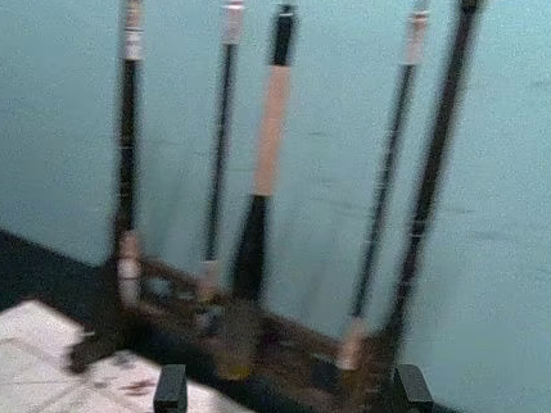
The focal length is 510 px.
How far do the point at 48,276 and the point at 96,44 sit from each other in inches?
10.69

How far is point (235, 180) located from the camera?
1.631 ft

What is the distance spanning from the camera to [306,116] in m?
0.45

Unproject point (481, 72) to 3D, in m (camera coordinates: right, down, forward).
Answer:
(0.153, -0.100, 0.380)

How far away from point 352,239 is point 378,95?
127 millimetres

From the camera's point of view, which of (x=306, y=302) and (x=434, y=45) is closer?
(x=434, y=45)

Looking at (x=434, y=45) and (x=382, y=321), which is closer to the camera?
(x=434, y=45)

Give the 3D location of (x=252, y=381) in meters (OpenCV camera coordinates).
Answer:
(-0.020, 0.156, 0.443)

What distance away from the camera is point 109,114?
0.56 metres

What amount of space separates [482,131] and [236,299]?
0.735ft

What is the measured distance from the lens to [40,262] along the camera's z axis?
0.62 metres

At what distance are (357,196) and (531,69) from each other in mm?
164

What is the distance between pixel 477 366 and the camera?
0.42 metres

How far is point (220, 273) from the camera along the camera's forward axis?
1.681 ft

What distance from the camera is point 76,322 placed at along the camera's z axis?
0.50m

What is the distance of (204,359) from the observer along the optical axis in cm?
46.8

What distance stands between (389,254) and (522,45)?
0.623ft

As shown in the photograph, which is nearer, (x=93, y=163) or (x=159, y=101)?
(x=159, y=101)

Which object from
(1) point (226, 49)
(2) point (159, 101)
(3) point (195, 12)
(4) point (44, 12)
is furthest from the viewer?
(4) point (44, 12)

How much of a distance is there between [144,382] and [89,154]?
11.31 inches

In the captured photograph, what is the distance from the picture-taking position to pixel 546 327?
392 mm

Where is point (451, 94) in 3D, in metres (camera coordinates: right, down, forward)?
(0.090, -0.058, 0.263)

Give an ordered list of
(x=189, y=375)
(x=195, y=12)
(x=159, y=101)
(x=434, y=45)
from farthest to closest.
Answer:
(x=159, y=101) → (x=195, y=12) → (x=189, y=375) → (x=434, y=45)
